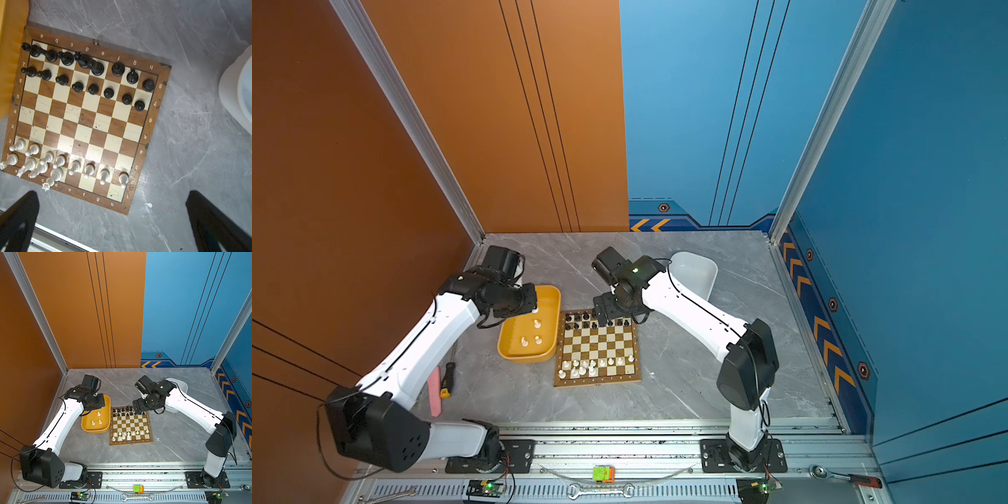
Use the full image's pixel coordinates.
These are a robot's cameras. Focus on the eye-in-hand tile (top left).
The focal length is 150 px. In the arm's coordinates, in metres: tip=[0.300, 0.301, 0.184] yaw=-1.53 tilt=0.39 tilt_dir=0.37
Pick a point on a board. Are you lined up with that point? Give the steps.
Board: pixel (85, 120)
Going straight down, the gripper lands at: (123, 135)
Error right in the picture: about -0.061 m
Error up in the picture: about 0.022 m
Picture right, in the arm's axes = (cos(yaw), sin(yaw)) = (cos(-1.53), sin(-1.53)) = (0.041, -0.999)
Picture up, in the arm's axes = (-sin(yaw), cos(yaw)) = (0.999, 0.041)
Move = error right * picture right + error up * picture up = -0.061 * (0.041, -0.999) + 0.022 * (0.999, 0.041) = (0.019, 0.062) m
Goal = tip + move = (0.300, 0.301) + (0.019, 0.062) = (0.319, 0.363) m
Length of the move = sqrt(0.019^2 + 0.062^2) = 0.065 m
Lined up (within 0.02 m)? 0.065 >= 0.02, so no
